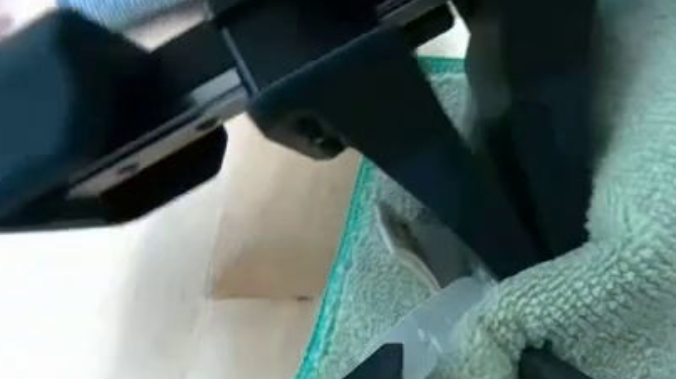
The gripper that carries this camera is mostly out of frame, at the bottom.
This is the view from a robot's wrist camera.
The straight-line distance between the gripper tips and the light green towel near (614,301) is 33 mm.
